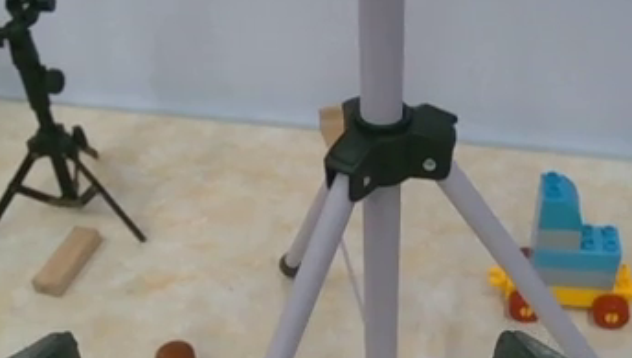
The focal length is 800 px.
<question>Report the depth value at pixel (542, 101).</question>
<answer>About 31.5 inches.</answer>
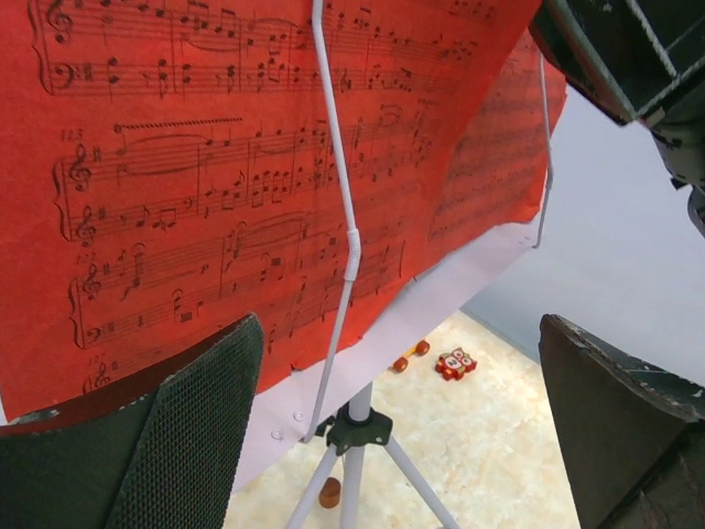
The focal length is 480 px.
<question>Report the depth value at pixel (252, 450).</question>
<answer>About 7.8 inches.</answer>
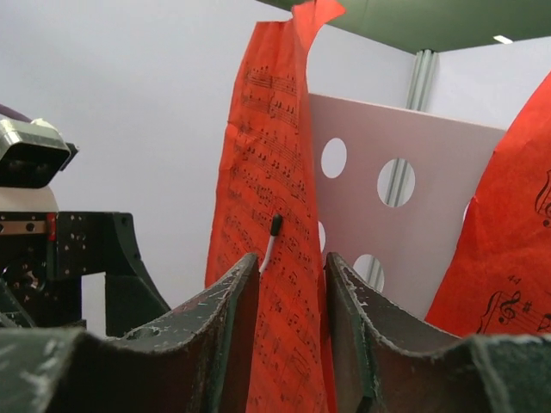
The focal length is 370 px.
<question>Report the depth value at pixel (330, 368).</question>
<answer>About 6.7 inches.</answer>
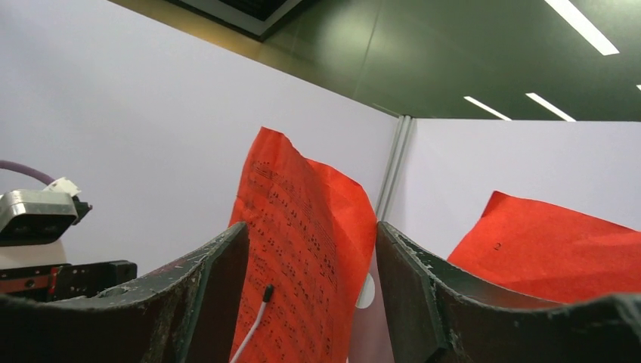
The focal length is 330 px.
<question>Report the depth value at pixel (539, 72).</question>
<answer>About 36.3 inches.</answer>
